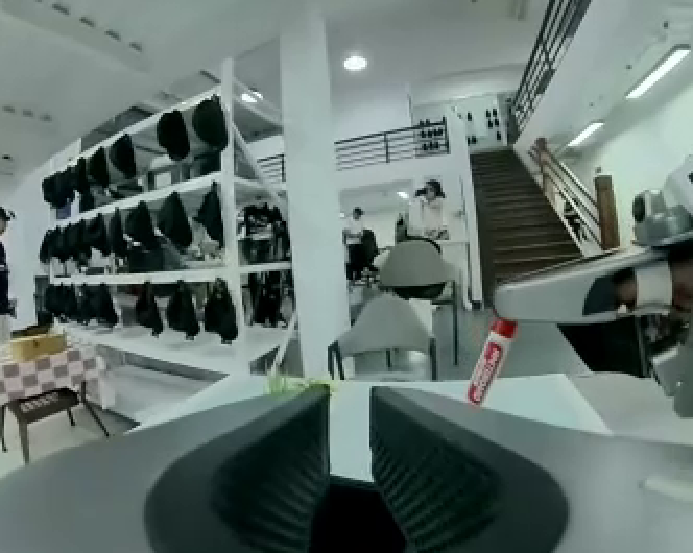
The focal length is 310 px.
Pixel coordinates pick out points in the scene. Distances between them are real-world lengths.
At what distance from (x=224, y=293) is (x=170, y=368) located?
1653 mm

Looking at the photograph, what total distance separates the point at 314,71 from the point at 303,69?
0.201ft

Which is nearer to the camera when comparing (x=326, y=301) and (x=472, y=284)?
(x=326, y=301)

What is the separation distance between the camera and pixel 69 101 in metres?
2.243

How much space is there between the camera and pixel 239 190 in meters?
1.503

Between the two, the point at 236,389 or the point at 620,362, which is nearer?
the point at 620,362

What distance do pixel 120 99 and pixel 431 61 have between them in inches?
231.16

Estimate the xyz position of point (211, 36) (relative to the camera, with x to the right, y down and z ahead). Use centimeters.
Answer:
(-96.7, -166.7, 175.1)

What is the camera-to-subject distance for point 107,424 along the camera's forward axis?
170.5 centimetres

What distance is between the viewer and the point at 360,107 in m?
6.531

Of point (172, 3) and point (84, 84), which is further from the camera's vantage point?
point (84, 84)

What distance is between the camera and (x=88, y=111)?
7.903 ft

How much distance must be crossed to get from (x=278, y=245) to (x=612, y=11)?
3.205 m

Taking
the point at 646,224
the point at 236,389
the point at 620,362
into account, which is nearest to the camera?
the point at 646,224

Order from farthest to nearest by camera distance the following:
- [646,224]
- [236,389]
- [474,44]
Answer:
[474,44] > [236,389] > [646,224]

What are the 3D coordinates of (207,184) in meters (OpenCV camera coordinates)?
(-0.603, -0.388, 1.261)

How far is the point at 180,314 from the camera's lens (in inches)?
51.48

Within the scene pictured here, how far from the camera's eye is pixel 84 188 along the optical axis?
63.84 inches

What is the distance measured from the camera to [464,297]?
3.301 m

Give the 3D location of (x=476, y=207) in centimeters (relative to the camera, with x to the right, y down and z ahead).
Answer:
(136.6, -70.3, 309.4)

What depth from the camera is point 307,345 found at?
1.682 metres

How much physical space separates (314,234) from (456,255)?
2061 millimetres

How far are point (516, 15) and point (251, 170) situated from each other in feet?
22.960
